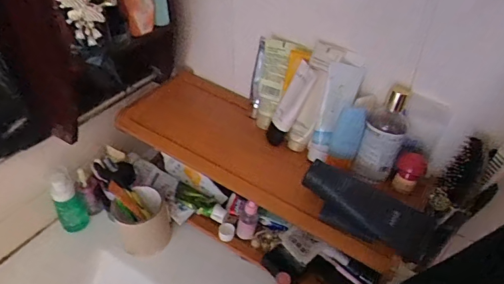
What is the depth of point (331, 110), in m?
0.59
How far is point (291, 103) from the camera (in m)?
0.62
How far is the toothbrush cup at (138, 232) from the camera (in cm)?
71.8
